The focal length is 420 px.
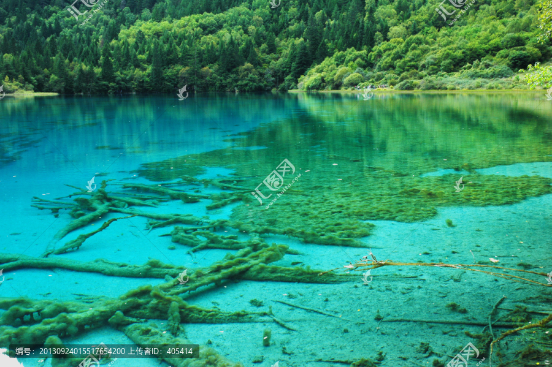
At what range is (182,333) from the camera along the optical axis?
395 centimetres

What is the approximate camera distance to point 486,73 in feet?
195

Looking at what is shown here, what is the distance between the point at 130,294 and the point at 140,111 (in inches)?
1254

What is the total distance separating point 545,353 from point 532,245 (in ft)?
9.30

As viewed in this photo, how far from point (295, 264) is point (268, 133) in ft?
45.1

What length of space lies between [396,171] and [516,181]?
2.67 metres

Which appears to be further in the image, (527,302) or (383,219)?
(383,219)

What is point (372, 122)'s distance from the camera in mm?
22156

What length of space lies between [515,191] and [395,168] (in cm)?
311

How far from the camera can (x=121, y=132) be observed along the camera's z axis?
65.7 ft

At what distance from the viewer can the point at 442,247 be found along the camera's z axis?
232 inches

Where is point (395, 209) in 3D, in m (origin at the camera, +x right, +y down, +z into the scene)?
(2.18, 0.48, 7.58)

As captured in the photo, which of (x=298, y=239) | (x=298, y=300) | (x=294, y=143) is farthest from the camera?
(x=294, y=143)

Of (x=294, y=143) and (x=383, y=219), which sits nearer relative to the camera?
(x=383, y=219)

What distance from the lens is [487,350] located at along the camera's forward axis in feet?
11.8

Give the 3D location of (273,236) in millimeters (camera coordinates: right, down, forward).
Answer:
(-43, 830, 6492)

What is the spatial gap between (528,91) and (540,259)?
5030 centimetres

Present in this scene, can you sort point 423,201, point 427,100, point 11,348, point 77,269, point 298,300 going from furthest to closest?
point 427,100 → point 423,201 → point 77,269 → point 298,300 → point 11,348

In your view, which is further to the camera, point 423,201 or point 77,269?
point 423,201

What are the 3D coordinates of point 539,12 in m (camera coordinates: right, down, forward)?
(5.31, -3.45, 8.41)

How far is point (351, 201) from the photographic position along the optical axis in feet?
26.7

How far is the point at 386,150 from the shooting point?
13.8 m

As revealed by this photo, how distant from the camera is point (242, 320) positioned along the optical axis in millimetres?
4203
